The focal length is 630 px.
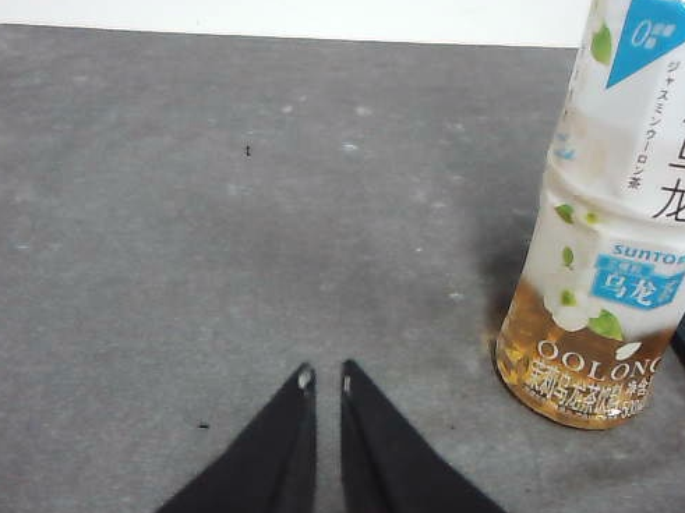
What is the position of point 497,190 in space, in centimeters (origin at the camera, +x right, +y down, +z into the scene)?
(10.6, -4.5, 43.3)

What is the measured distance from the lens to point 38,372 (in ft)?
0.90

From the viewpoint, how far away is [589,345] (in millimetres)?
243

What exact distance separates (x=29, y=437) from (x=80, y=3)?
53.2cm

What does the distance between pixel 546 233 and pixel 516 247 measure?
14.0 centimetres

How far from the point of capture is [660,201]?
20.3cm

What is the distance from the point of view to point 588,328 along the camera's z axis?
239 millimetres

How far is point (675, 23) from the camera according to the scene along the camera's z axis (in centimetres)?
17.6

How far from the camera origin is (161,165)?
1.413 feet

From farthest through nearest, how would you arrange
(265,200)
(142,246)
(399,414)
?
1. (265,200)
2. (142,246)
3. (399,414)

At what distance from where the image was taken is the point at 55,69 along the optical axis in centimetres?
56.5

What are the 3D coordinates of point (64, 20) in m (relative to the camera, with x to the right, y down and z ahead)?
(-0.289, -0.247, 0.648)

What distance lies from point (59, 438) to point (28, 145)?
267 mm

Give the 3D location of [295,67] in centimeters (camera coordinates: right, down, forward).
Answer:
(-4.6, -18.4, 60.6)

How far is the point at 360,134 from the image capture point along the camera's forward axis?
1.613 ft

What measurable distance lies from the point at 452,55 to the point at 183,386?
51.1cm

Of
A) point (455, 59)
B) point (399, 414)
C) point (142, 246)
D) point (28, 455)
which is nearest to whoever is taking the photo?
point (399, 414)

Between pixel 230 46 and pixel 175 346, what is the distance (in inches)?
17.31

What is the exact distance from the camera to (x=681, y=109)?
0.613 feet

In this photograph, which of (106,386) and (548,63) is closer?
(106,386)

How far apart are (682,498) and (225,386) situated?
0.18 meters

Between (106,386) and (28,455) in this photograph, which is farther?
(106,386)

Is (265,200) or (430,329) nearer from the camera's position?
(430,329)
